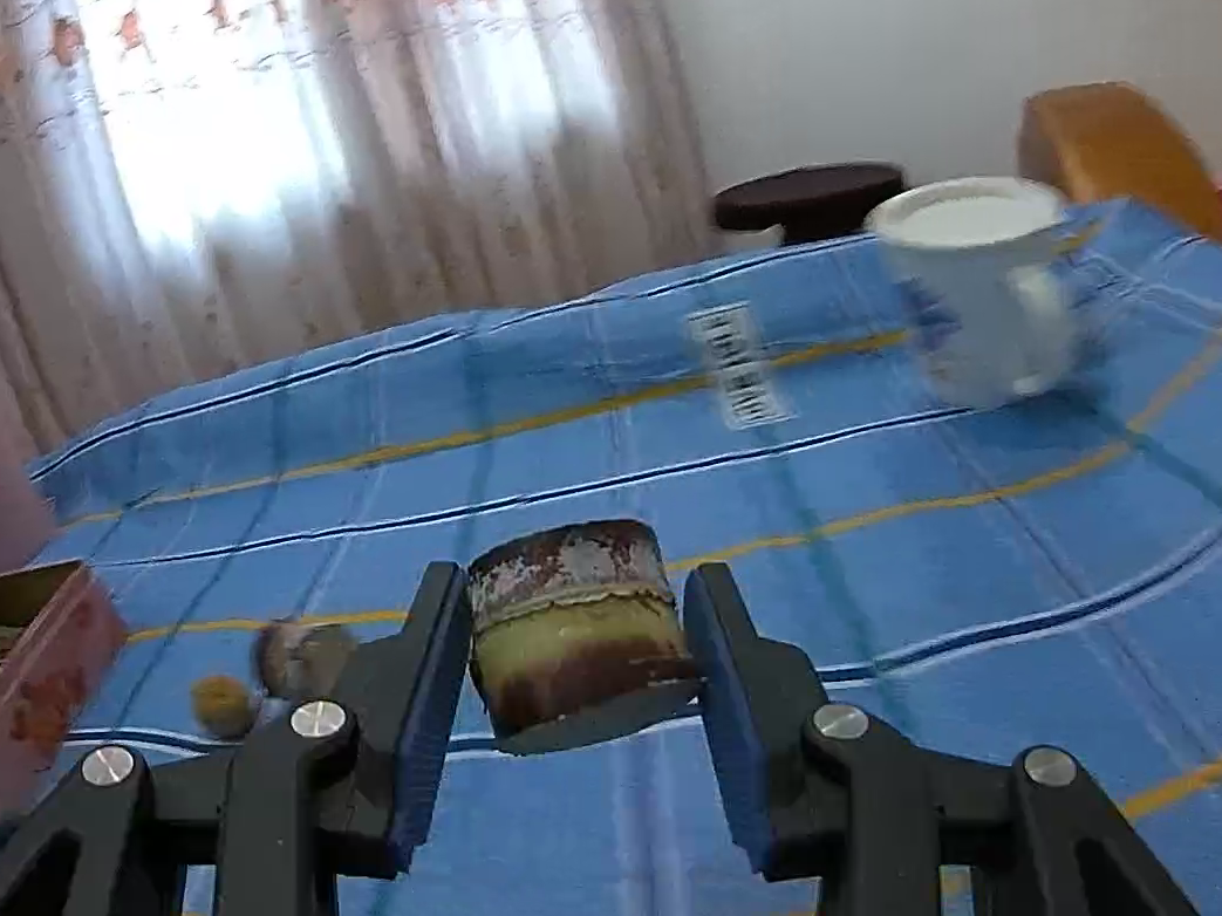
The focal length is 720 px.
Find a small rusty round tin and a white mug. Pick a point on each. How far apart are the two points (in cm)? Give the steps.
Small rusty round tin: at (579, 650), depth: about 9.4 cm
White mug: at (970, 247), depth: about 28.0 cm
Difference across the image: about 20.3 cm
Depth difference = 28.0 - 9.4 = 18.6 cm
Straight-line distance = sqrt(difference across the image^2 + depth difference^2) = sqrt(20.3^2 + 18.6^2) = 27.5 cm
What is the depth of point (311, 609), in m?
0.31
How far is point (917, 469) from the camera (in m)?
0.29
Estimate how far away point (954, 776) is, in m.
0.07
